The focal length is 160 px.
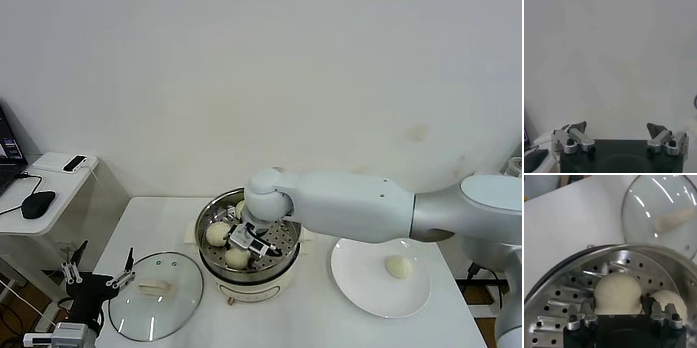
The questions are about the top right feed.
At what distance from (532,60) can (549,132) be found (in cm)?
34.9

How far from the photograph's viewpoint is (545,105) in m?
0.752

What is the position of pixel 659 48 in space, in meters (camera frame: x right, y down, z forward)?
(0.194, -0.150, 0.614)

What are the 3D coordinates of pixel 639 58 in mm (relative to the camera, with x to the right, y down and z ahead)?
(121, -115, 636)

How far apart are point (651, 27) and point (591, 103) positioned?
40.9cm

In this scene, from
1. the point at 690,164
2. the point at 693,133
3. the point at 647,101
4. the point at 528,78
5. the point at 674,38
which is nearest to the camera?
the point at 693,133

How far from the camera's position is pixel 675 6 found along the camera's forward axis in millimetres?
569

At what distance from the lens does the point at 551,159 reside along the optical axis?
0.504m

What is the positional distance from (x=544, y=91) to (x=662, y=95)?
541mm

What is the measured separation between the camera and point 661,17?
0.587 m

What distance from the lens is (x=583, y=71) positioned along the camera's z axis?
27.11 inches

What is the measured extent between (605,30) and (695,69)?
39.2cm

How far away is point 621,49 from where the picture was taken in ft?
2.105

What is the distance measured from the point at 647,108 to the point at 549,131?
1.586 ft

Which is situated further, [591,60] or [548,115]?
[548,115]

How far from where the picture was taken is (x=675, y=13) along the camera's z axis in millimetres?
573

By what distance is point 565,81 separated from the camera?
713mm

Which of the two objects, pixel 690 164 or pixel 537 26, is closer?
pixel 690 164

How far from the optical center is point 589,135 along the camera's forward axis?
74.3cm

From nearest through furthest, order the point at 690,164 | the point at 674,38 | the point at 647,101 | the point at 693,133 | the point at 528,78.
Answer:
the point at 693,133 < the point at 690,164 < the point at 674,38 < the point at 647,101 < the point at 528,78

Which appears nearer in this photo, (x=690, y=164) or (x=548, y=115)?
(x=690, y=164)

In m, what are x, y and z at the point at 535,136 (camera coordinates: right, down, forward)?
(-0.388, 0.260, 0.791)

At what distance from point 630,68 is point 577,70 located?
0.767ft
